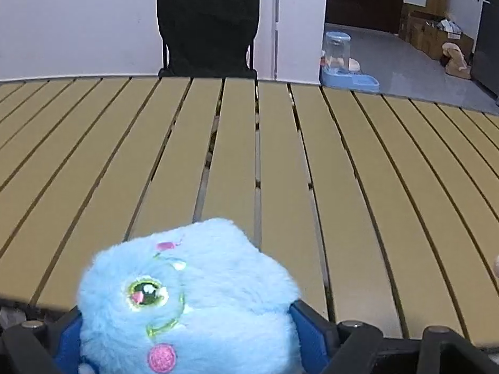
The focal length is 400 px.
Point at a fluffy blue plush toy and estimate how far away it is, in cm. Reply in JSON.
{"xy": [189, 327], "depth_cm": 11.6}
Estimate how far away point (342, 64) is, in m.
1.810
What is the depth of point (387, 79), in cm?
232.5
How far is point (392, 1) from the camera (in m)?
3.323
